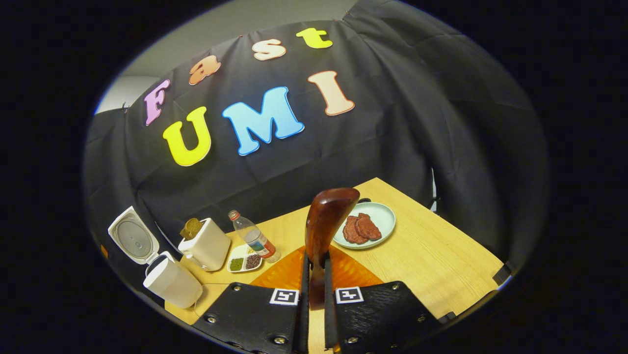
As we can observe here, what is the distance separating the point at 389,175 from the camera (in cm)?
85.3

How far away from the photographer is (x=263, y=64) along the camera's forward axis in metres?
0.665

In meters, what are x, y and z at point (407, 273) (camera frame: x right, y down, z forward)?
(0.209, 0.239, 0.249)

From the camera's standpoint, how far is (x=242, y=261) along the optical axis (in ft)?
1.531

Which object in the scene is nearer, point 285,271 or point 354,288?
point 354,288

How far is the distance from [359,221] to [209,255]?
571 millimetres

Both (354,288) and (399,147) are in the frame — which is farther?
(399,147)

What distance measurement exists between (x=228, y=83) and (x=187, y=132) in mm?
408

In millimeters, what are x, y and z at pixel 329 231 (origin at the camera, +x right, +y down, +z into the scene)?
(10, 39, 101)

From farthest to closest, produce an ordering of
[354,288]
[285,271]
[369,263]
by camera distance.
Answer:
[369,263] → [285,271] → [354,288]

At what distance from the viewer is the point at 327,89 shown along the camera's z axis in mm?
741

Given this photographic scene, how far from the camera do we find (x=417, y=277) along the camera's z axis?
224mm

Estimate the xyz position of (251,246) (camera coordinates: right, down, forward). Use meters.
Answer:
(-0.193, 0.229, 0.415)

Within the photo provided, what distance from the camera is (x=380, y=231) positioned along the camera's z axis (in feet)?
1.364

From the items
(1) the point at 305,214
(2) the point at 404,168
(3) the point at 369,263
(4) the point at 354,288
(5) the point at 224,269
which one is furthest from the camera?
(2) the point at 404,168

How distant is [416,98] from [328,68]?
20.82 inches

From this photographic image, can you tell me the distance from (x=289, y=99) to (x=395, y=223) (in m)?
0.808

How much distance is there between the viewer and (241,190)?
2.664ft

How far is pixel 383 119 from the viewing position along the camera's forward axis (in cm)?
78.0

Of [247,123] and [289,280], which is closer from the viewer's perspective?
[289,280]

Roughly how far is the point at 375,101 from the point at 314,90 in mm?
357

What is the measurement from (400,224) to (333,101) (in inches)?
29.20

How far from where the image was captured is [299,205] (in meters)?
0.884
